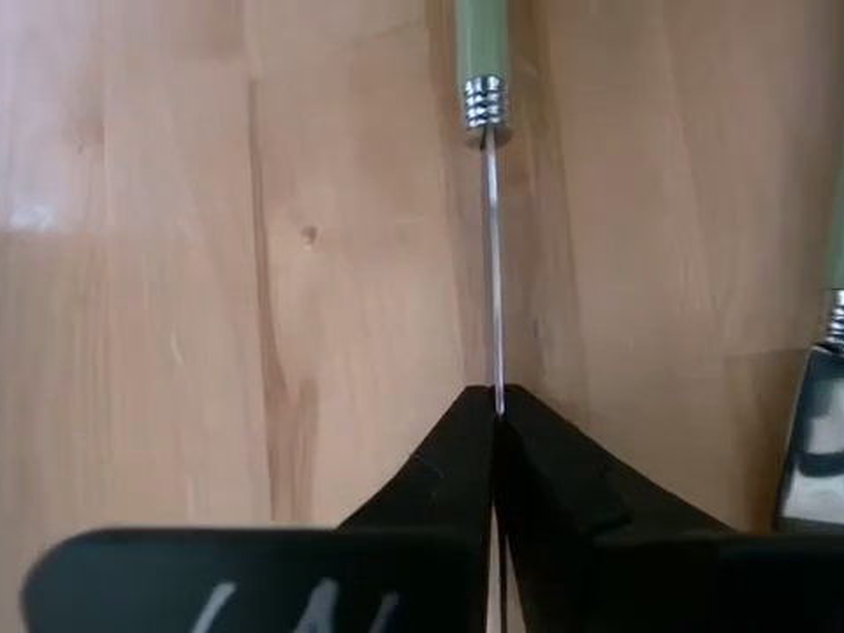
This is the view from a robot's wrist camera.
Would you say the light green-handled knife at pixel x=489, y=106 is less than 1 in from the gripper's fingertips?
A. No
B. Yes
A. No

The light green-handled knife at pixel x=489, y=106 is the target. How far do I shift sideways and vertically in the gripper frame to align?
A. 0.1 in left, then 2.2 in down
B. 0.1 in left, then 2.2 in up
B. 0.1 in left, then 2.2 in up

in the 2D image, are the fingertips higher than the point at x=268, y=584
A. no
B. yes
B. yes

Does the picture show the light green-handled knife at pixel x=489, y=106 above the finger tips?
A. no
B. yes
B. yes

